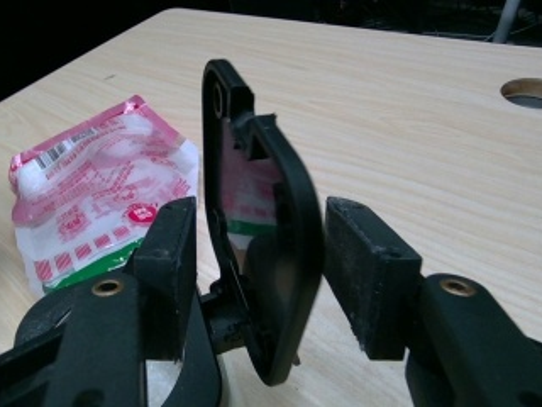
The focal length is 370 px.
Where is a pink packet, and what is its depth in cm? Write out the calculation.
Location: (94, 180)
Endpoints: (17, 235), (194, 147)
Size in pixels = √((194 − 17)² + (235 − 147)²) = 198 px
Real size ≈ 15.0 cm
Distance = focal length × real size ÷ size in pixels = 370 × 15.0 ÷ 198 = 28.0 cm
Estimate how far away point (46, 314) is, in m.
0.144
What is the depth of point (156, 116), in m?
0.361
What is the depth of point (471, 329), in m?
0.057
